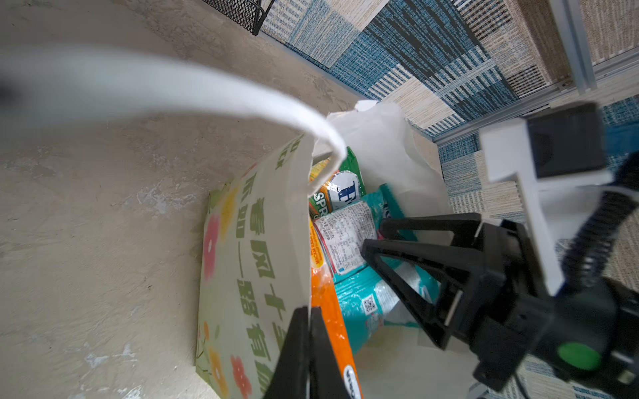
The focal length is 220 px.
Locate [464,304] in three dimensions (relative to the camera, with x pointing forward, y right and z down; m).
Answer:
(0.139, 0.097, 0.065)

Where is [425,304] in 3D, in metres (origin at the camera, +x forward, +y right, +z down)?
(0.165, 0.087, 0.077)

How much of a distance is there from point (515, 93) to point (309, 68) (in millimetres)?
657

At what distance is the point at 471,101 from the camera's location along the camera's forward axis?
0.71 metres

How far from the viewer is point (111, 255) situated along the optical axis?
25.1 cm

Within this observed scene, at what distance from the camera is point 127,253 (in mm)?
259

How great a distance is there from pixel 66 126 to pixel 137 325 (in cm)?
22.7

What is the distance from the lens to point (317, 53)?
0.53 meters

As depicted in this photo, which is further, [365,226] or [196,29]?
[196,29]

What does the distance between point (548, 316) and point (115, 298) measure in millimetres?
365

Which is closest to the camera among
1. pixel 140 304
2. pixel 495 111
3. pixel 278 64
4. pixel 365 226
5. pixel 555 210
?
pixel 555 210

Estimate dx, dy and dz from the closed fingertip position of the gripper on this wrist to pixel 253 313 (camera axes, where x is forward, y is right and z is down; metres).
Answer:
(0.041, -0.034, 0.018)

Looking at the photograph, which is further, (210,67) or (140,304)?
(210,67)

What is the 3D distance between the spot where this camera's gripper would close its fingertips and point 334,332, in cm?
3.4

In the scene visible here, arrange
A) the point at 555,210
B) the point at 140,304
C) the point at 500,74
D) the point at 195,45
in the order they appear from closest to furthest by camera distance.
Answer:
the point at 555,210
the point at 140,304
the point at 195,45
the point at 500,74

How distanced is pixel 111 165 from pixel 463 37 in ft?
2.33

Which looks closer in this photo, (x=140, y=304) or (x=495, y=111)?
(x=140, y=304)

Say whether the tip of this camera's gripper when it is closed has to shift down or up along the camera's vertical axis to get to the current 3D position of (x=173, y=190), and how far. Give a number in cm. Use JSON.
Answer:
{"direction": "up", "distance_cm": 5.5}

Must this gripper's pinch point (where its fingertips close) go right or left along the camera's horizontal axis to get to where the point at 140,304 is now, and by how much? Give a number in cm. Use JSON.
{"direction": "left", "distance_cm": 19.3}

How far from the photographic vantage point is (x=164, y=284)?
0.895 ft

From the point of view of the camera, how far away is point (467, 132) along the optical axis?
82.3 cm

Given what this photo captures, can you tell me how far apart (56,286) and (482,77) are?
92.6 centimetres

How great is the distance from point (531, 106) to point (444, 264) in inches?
33.72

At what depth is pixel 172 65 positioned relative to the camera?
339 mm

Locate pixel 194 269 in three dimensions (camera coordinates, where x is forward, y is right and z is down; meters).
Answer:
(0.294, -0.151, 0.094)

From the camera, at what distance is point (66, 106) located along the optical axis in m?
0.26

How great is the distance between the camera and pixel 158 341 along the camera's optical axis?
0.26m
